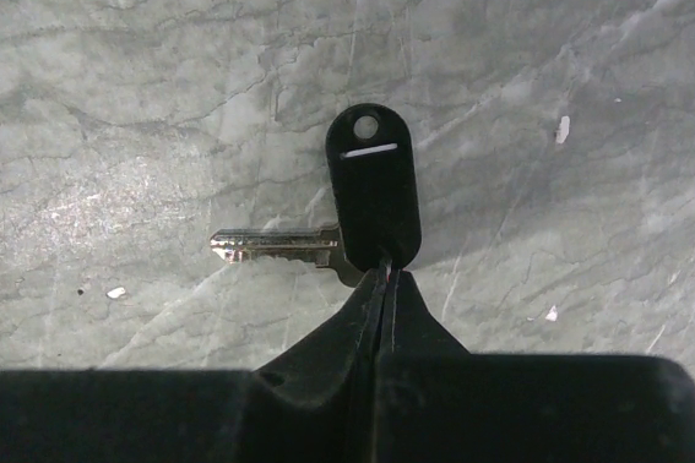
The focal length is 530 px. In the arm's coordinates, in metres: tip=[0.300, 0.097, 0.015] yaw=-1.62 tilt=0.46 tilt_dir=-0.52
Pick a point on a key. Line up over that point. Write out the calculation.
Key: at (309, 246)
Going straight down, the gripper lands at: (385, 264)
Gap right in the image: about -0.022 m
Gap up in the image: about 0.010 m
Image right, in the arm's axes = (cos(yaw), sin(yaw)) = (cos(-1.62), sin(-1.62)) = (-0.049, -0.999)
Image up, in the arm's axes = (-sin(yaw), cos(yaw)) = (0.999, -0.049)
Move = gap right * image right + gap up * image up = -0.022 * (-0.049, -0.999) + 0.010 * (0.999, -0.049) = (0.011, 0.021) m
Goal = tip + move = (0.300, 0.097) + (0.011, 0.021) = (0.311, 0.118) m
Length of the move = sqrt(0.011^2 + 0.021^2) = 0.024 m
Lined up before the move (within 0.02 m)? 0.024 >= 0.02, so no
